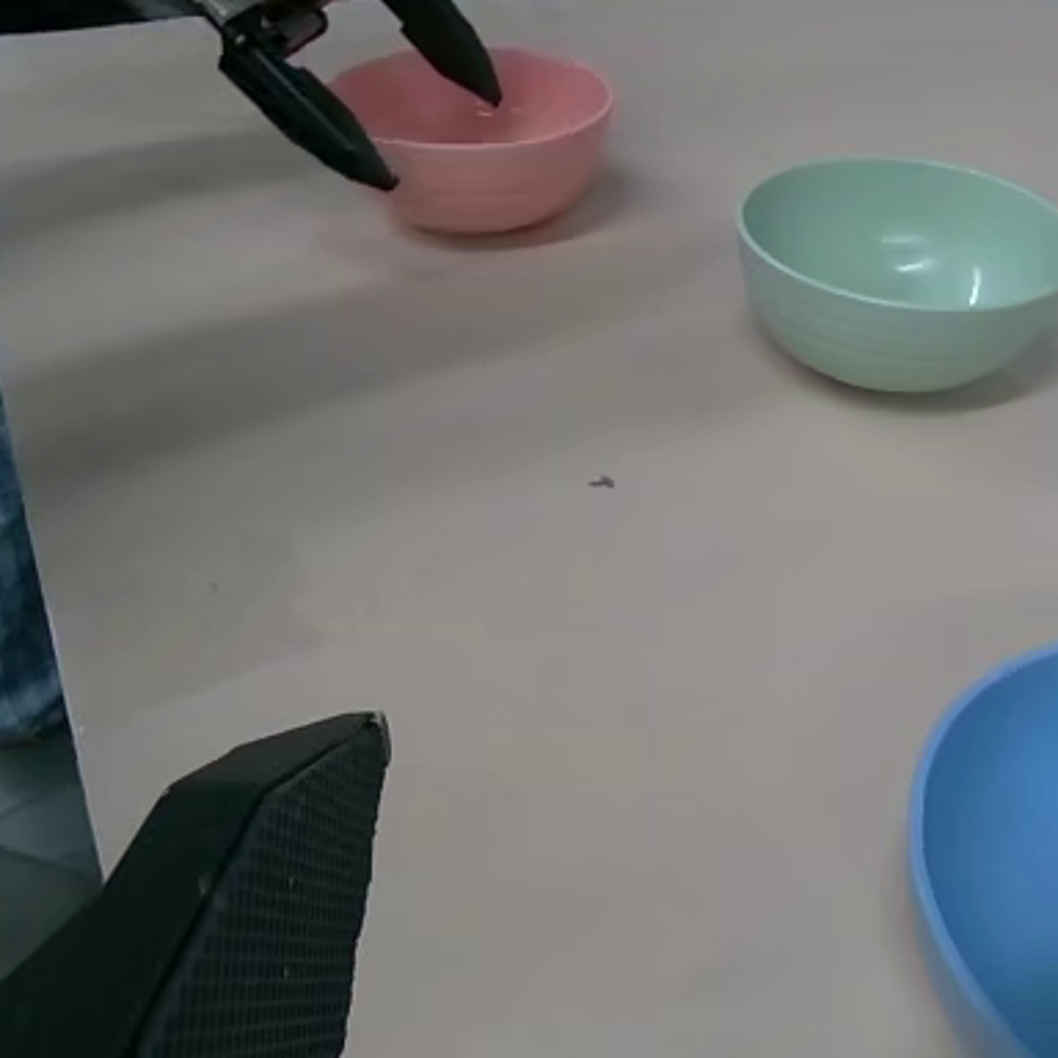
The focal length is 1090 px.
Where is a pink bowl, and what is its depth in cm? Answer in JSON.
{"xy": [483, 172], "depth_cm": 45.9}
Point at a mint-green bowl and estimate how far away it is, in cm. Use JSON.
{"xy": [907, 276], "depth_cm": 46.1}
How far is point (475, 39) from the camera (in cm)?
48.5
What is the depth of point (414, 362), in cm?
42.4
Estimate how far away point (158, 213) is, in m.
0.510
